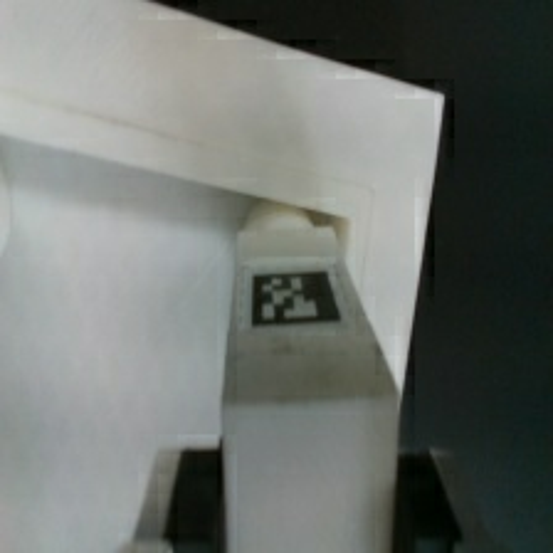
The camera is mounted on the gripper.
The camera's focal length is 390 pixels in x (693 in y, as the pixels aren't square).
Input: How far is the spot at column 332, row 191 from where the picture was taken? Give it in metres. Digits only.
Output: 0.13
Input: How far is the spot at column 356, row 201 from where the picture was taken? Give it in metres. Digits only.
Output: 0.13
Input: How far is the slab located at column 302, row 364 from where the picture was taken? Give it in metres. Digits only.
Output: 0.07
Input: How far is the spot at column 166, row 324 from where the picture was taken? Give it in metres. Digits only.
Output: 0.15
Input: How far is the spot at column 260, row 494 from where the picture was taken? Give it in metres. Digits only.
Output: 0.07
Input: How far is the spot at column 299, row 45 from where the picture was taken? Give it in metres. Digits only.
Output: 0.15
